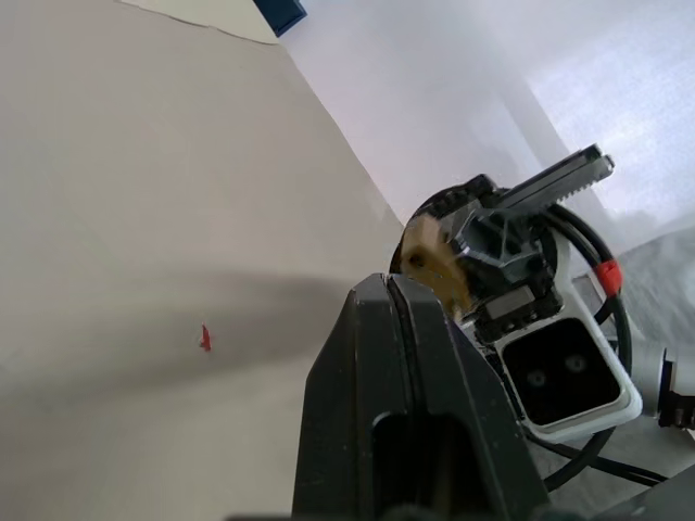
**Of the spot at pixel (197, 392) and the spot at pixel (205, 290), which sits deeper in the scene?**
the spot at pixel (205, 290)

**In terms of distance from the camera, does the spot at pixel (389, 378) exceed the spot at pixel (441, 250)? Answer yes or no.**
no

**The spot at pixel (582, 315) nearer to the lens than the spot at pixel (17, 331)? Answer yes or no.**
no

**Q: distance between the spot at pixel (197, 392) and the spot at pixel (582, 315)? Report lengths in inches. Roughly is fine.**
7 in

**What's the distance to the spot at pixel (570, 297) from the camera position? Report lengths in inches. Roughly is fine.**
7 in

